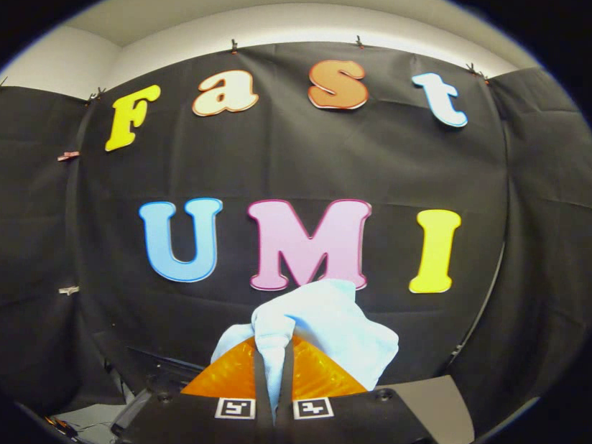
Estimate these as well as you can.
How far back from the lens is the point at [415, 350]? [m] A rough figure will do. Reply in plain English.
It's roughly 0.64 m from the lens.

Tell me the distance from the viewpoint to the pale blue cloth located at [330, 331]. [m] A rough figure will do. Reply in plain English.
Around 0.13 m.

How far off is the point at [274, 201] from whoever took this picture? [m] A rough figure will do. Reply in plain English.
It's roughly 0.67 m from the lens.

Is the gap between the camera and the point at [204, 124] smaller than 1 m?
Yes

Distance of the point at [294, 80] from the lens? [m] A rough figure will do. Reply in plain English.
The camera is 0.65 m from the point at [294, 80].

